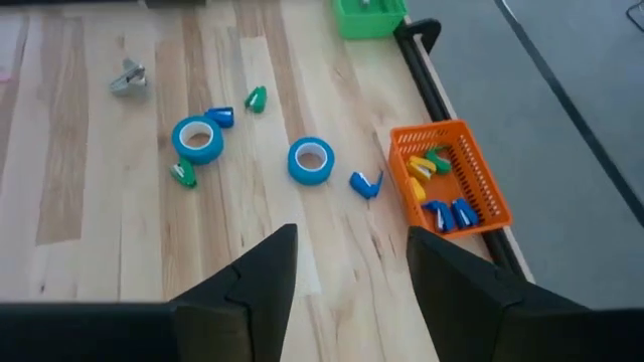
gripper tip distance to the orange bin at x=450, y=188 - 38.6 cm.
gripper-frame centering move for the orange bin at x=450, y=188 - Right: 16.8 cm, down: 11.3 cm.
